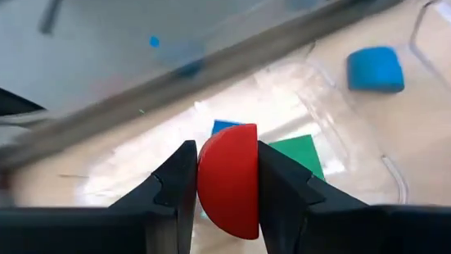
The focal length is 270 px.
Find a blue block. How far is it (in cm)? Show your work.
Location: (374, 68)
Opposite edges: (375, 47), (375, 91)
Apparent size = 91 - 47 = 44 px
Physical size: about 3.4 cm
Distance = focal length * physical size / apparent size = 270 * 3.4 / 44 = 20.9 cm
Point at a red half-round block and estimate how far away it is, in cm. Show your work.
Location: (228, 161)
Opposite edges: (227, 129), (228, 232)
Apparent size = sqrt((228 - 227)^2 + (232 - 129)^2) = 103 px
Physical size: about 3.4 cm
Distance = focal length * physical size / apparent size = 270 * 3.4 / 103 = 8.9 cm
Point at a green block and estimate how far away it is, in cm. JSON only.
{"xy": [297, 147], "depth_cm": 18.4}
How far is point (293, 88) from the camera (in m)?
0.22
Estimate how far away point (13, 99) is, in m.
0.27
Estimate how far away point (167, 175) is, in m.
0.07
